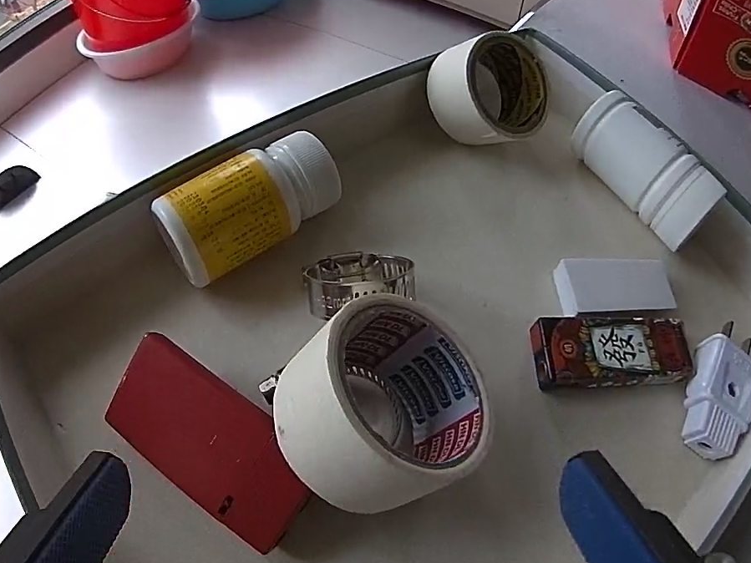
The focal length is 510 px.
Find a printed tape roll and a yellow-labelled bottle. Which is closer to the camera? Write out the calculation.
Printed tape roll: pixel (387, 450), depth ≈ 10.9 cm
Yellow-labelled bottle: pixel (252, 201), depth ≈ 16.4 cm
Depths: 10.9 < 16.4
Answer: printed tape roll
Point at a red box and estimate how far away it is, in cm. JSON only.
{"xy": [734, 32], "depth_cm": 23.6}
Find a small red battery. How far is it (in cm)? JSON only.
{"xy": [173, 409], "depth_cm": 14.2}
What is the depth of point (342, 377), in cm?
11.4
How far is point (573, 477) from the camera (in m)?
0.100
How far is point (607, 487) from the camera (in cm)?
8.8
